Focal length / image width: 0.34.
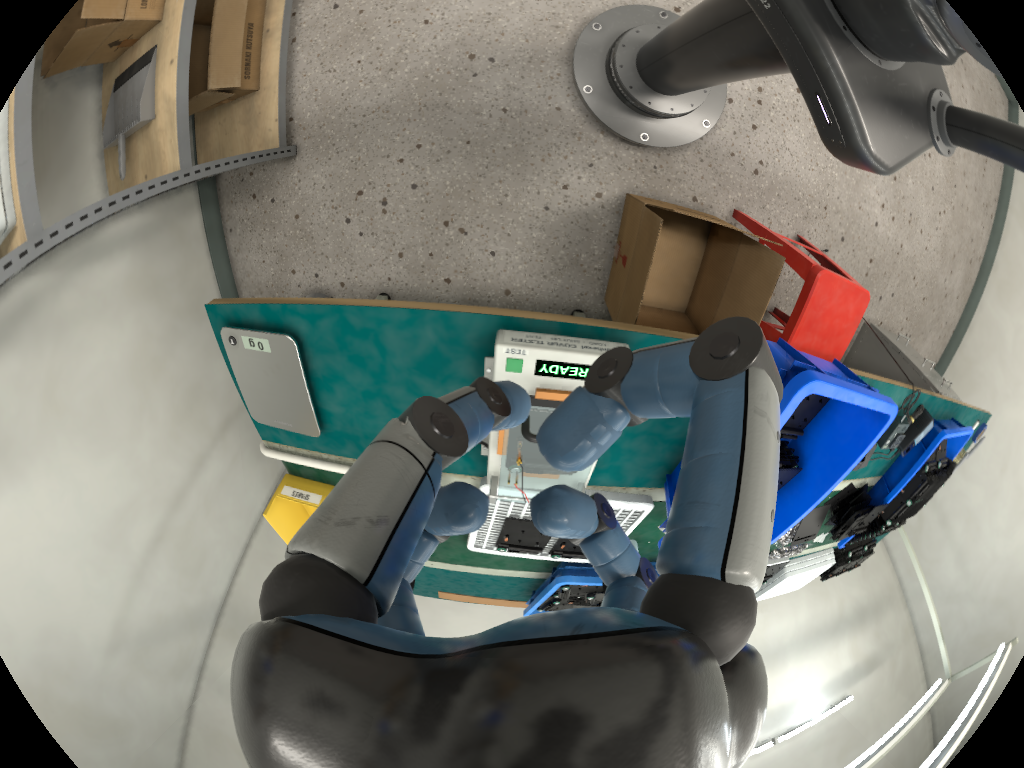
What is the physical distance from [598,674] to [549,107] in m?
1.141

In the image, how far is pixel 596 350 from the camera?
0.410 m

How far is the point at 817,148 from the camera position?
69.7cm

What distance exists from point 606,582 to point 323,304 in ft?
1.509

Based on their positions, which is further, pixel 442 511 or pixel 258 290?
pixel 258 290

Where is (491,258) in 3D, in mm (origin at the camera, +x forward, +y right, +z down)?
(1117, -69, -420)

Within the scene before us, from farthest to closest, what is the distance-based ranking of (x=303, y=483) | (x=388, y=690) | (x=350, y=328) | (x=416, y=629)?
1. (x=303, y=483)
2. (x=350, y=328)
3. (x=416, y=629)
4. (x=388, y=690)

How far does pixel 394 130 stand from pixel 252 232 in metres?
0.724

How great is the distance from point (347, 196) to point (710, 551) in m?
1.289

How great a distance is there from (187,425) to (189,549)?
0.538 meters

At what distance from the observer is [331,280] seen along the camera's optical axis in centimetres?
117.8

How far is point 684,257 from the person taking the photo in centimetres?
105.1

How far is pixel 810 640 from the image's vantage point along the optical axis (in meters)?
1.021

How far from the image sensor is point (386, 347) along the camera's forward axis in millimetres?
458

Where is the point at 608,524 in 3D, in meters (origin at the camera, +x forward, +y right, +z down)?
(0.118, 0.035, 0.052)

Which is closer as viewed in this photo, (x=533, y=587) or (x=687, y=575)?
(x=687, y=575)

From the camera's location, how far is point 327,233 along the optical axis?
1060 millimetres

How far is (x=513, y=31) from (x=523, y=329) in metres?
0.969

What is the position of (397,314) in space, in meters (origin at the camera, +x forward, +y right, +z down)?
(0.426, -0.147, -0.089)

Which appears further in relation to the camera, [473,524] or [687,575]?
[473,524]

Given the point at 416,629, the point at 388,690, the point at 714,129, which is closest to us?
the point at 388,690

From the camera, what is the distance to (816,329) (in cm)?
69.6

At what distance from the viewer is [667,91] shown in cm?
59.3
